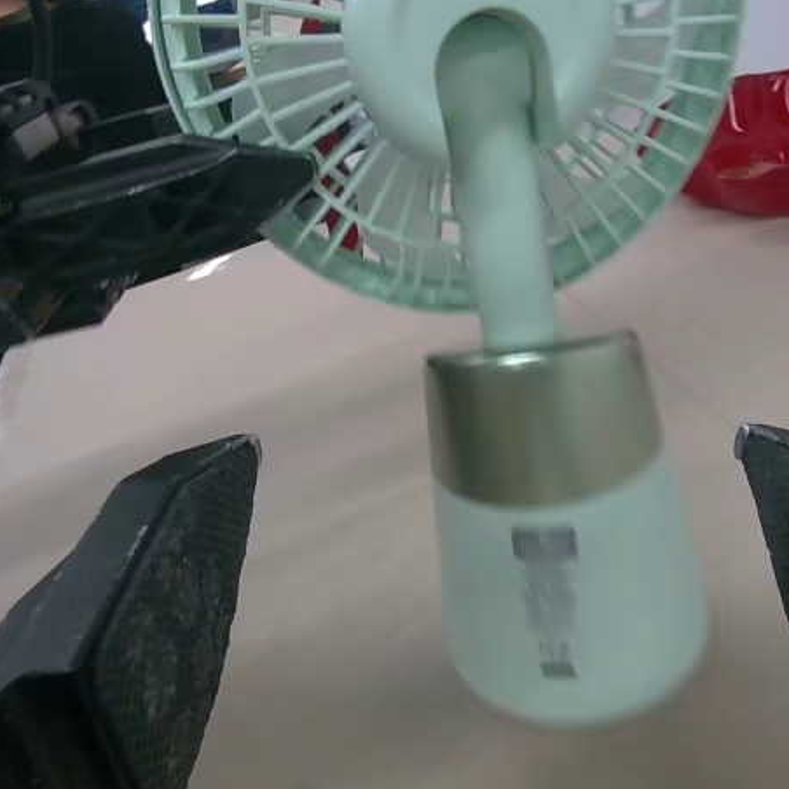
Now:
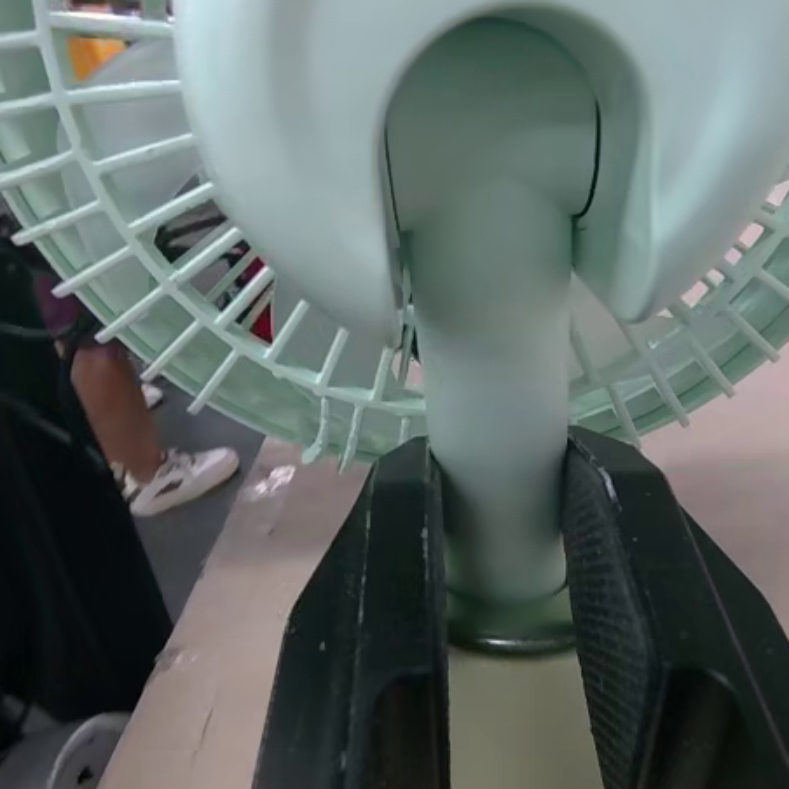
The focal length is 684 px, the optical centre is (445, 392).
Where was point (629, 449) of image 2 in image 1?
on the gripper
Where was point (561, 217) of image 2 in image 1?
moved
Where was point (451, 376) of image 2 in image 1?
moved
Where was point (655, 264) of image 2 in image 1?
moved
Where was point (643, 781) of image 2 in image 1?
on the gripper
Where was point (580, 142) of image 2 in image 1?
moved
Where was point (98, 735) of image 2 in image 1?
out of view
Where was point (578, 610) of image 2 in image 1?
on the gripper
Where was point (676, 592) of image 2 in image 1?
on the gripper
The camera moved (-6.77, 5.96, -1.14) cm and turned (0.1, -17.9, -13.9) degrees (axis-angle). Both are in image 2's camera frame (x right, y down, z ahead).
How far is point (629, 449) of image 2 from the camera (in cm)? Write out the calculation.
Same point in image 1: it moves with the camera, so can't triangulate
Depth ~ 8.1 cm
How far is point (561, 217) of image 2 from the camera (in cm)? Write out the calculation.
Same point in image 1: it moved, so can't triangulate
Depth ~ 6.8 cm
